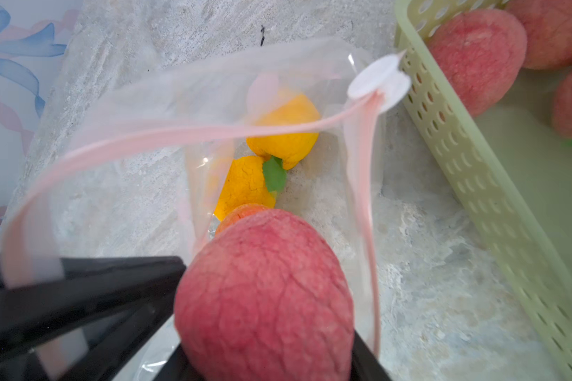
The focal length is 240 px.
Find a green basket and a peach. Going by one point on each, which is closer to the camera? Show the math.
Green basket: pixel (541, 191), depth ≈ 17.8 cm
Peach: pixel (477, 44), depth ≈ 15.1 cm
Comparison: 15.1 < 17.8
Closer: peach
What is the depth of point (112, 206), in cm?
31.3
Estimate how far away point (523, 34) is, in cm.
15.0
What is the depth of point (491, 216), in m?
0.152
